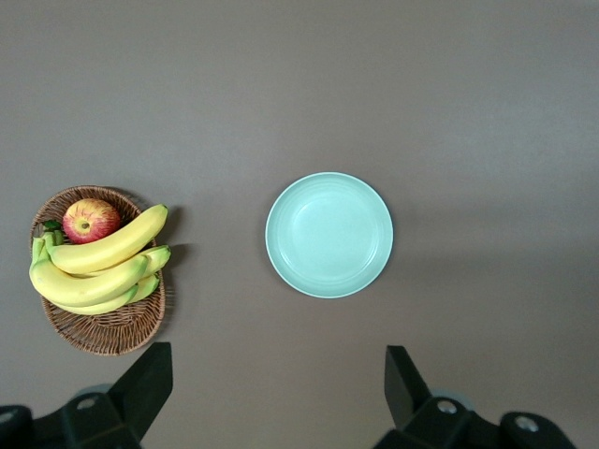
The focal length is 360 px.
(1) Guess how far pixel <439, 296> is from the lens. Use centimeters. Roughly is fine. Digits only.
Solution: 59
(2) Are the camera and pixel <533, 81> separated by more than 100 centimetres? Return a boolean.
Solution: false
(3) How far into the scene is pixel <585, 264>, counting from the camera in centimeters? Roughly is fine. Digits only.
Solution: 58
